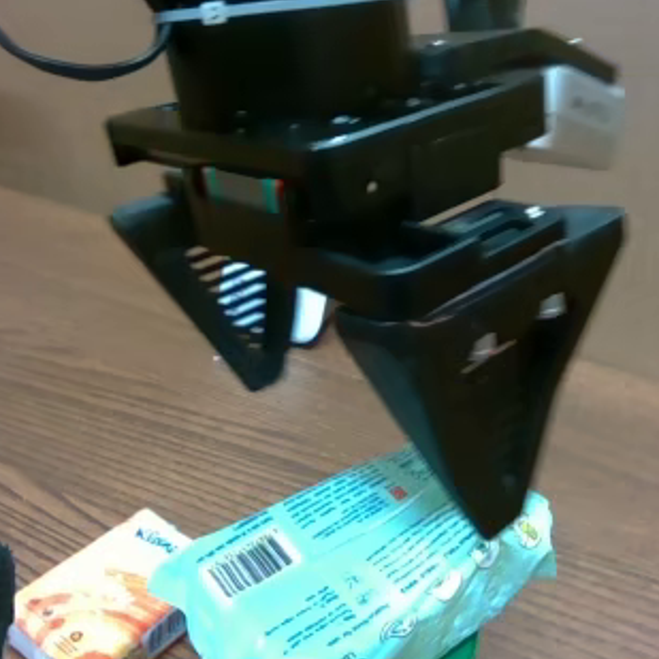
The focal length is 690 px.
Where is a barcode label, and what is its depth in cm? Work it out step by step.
Location: (246, 568)
Endpoints: (211, 586), (288, 544)
Size in the image = sqrt((288 - 211)^2 + (586 - 544)^2) = 88 px
True size ≈ 2.5 cm
Distance = focal length * true size / size in the image = 690 * 2.5 / 88 = 19.6 cm
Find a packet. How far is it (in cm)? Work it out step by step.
Location: (92, 630)
Endpoints: (70, 558), (156, 656)
Size in the image = sqrt((156 - 70)^2 + (656 - 558)^2) = 130 px
True size ≈ 5.5 cm
Distance = focal length * true size / size in the image = 690 * 5.5 / 130 = 29.2 cm
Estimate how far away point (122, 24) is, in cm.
71.2
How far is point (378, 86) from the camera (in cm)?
14.4
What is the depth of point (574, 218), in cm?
15.4
